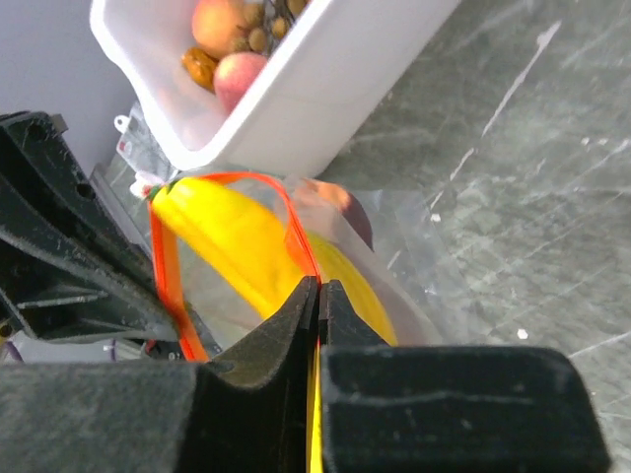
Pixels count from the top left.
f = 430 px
what is distance of point (171,223) to the camera -> 190 millimeters
what is distance of point (145,159) to the camera -> 629 millimeters
what is distance of point (577,172) to the camera -> 293 millimeters
what is distance of point (256,233) to the camera -> 185 millimeters
what is distance of point (495,71) to the camera -> 339 millimeters
what is distance of point (374,338) to the camera -> 89 millimeters
